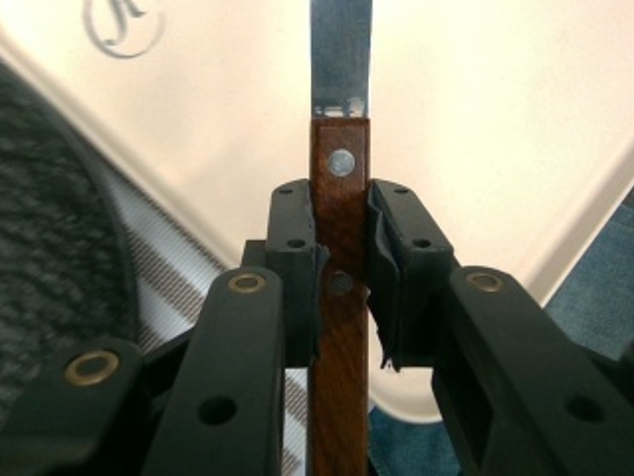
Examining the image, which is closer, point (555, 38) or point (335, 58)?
point (335, 58)

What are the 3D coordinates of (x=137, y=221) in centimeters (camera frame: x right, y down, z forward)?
(-7.1, -0.7, 16.9)

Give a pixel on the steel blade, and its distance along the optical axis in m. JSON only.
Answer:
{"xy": [341, 54], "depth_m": 0.095}

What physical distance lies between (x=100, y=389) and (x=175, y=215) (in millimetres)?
110

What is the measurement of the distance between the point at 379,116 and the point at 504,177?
6.9 centimetres

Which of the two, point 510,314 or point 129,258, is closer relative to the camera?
point 510,314

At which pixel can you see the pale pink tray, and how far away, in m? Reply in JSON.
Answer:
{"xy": [502, 119], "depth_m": 0.211}

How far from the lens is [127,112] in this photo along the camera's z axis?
168mm

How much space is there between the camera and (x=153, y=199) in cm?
15.9

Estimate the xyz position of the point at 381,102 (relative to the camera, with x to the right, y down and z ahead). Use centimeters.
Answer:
(2.9, -6.1, 19.5)

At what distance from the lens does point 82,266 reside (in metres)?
0.147

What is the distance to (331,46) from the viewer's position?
94 millimetres

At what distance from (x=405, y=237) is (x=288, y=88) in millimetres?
123

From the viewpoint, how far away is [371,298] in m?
0.093

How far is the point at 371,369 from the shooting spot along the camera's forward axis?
0.189 m

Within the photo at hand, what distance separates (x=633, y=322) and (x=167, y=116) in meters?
0.265

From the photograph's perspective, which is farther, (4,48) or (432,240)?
(4,48)

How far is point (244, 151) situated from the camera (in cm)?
17.9

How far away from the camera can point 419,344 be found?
0.272 ft
